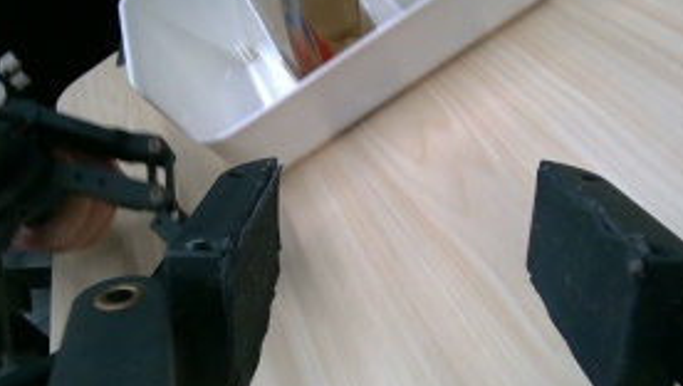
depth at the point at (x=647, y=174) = 216 mm.
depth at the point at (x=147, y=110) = 432 mm.
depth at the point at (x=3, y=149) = 223 mm.
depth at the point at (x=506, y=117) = 265 mm.
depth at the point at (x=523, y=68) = 277 mm.
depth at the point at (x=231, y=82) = 381 mm.
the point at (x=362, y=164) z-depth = 291 mm.
